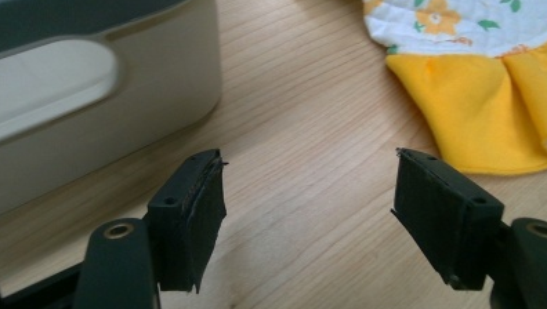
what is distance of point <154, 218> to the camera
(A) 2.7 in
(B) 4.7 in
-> A
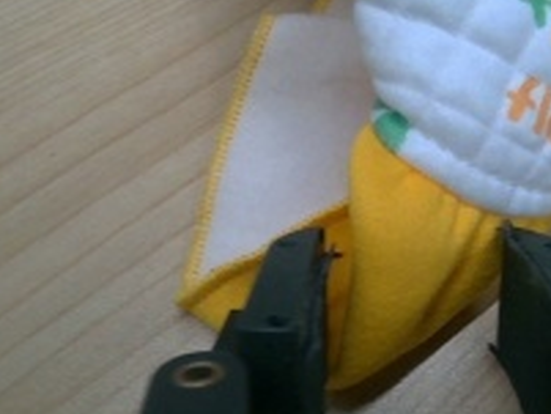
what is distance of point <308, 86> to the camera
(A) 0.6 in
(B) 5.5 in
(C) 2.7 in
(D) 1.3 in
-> B
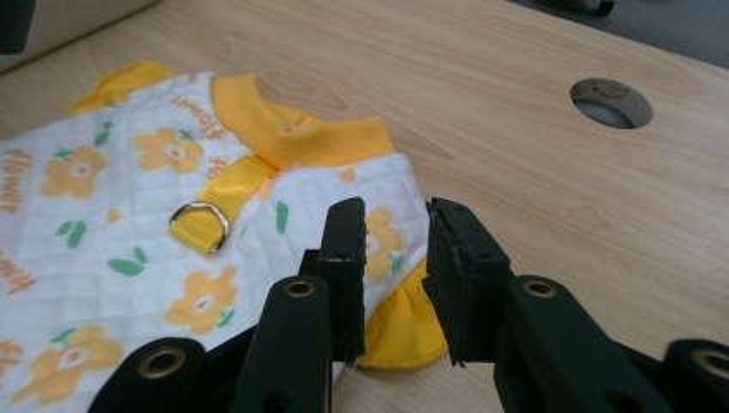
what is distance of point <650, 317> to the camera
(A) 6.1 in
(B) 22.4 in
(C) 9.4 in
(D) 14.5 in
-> A
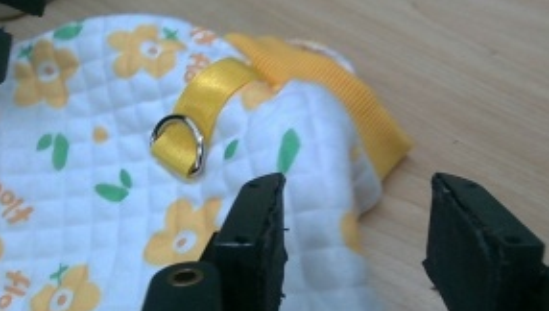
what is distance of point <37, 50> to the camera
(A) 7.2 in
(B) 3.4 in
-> A
